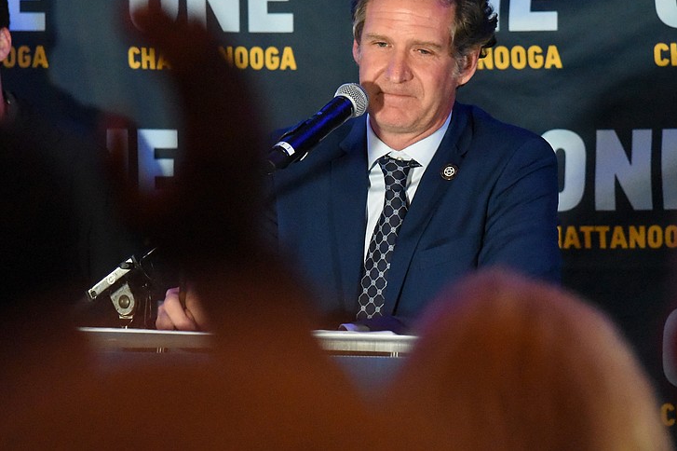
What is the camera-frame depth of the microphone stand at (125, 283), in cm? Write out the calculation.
Edges: (146, 249), (146, 327)
Actual size across the view ≈ 9.7 cm
Size in pixels = 327 - 249 = 78 px
Focal length ≈ 5460 px
Distance from the camera = focal length × actual size / size in pixels = 5460 × 9.7 / 78 = 679.0 cm
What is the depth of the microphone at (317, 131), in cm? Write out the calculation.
Edges: (269, 171), (363, 89)
Actual size across the view ≈ 15.8 cm
Size in pixels = √((363 - 269)² + (171 - 89)²) = 125 px
Distance from the camera = focal length × actual size / size in pixels = 5460 × 15.8 / 125 = 690.1 cm
